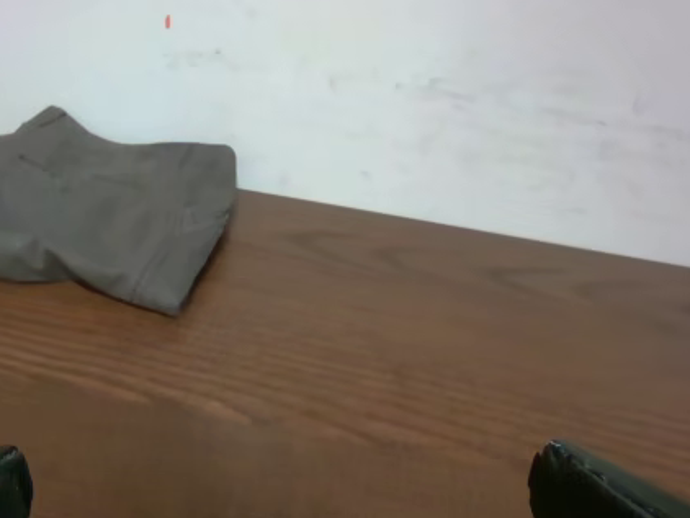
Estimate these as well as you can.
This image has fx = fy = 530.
- the pale grey cloth @ <43, 203> left or right of hand: left
- the pale grey cloth @ <43, 203> along-axis offset from the gripper tips (mm): 377
